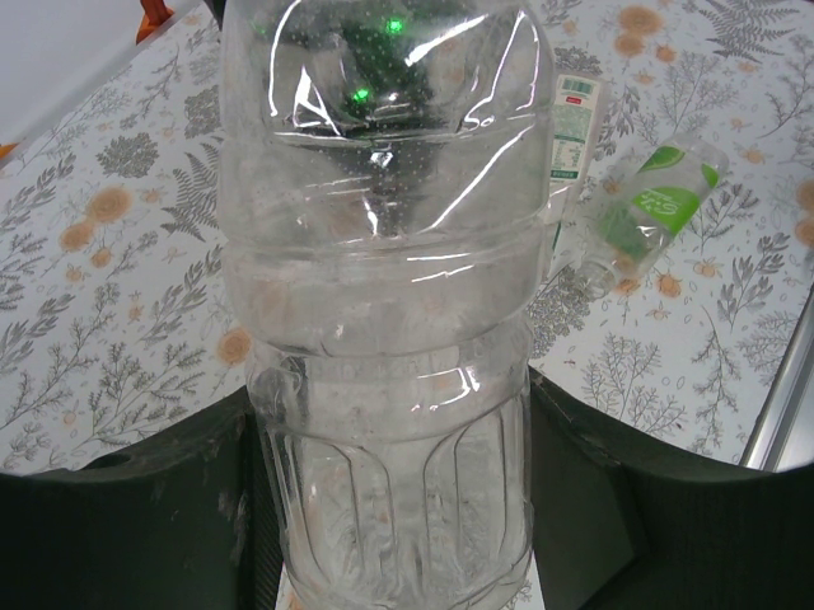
Prompt: Would rotating the camera to the left push the labelled bottle at <575, 121> further from the centre of view?
A) yes
B) no
Response: A

Prompt: Assuming grippers parked at each side edge of the image and the closer one picks things up, will the left gripper pick up the labelled bottle at <575, 121>?
A) yes
B) no
Response: B

